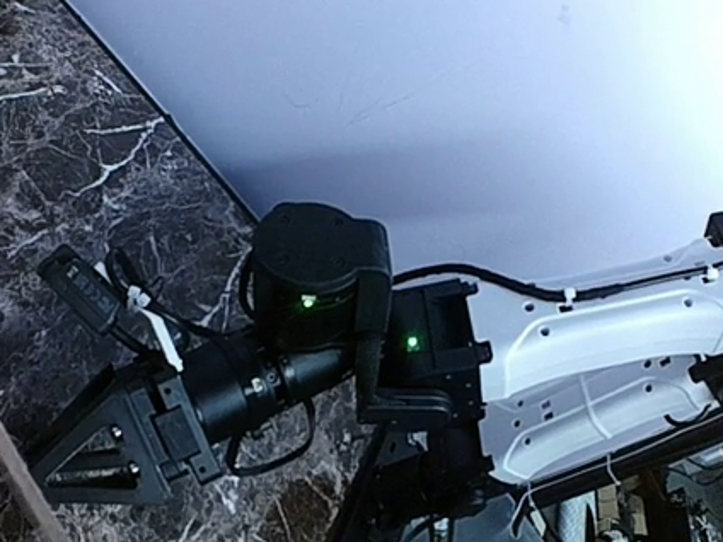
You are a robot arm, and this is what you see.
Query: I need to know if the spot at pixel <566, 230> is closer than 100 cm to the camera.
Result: yes
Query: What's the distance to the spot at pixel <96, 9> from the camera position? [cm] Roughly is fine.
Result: 65 cm
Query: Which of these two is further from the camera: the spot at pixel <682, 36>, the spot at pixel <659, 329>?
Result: the spot at pixel <682, 36>
